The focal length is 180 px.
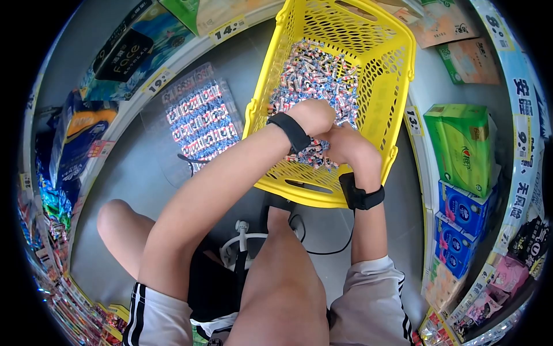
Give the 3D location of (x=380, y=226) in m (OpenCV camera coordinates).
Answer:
(0.169, 0.084, 0.280)

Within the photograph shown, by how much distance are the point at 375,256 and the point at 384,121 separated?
0.959 feet

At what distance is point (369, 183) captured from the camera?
10.27 inches

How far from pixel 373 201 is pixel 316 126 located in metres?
0.150

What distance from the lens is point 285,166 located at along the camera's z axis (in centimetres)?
43.0

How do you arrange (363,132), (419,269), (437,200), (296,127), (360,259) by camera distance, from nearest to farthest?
(296,127) → (360,259) → (363,132) → (437,200) → (419,269)

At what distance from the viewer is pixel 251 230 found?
63.8 cm

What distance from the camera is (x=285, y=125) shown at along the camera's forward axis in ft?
0.721

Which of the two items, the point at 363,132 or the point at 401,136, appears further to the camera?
the point at 401,136

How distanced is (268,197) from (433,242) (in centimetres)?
80.1

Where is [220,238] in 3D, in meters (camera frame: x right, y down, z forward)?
(-0.263, 0.232, 0.645)

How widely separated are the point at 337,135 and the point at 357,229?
176 millimetres

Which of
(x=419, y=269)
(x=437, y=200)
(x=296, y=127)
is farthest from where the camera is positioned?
(x=419, y=269)

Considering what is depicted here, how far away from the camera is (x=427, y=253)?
0.647 metres

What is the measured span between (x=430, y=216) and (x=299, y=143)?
0.699 meters

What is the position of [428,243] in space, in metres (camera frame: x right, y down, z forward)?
(0.702, 0.314, 0.624)

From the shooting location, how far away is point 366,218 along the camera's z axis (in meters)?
0.277

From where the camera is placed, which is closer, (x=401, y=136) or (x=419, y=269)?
(x=401, y=136)

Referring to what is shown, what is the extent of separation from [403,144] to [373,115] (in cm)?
31.4

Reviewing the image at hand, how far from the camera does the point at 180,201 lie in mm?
165

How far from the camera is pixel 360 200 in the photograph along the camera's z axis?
274 mm

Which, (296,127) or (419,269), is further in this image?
(419,269)

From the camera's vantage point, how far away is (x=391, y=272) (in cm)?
25.6
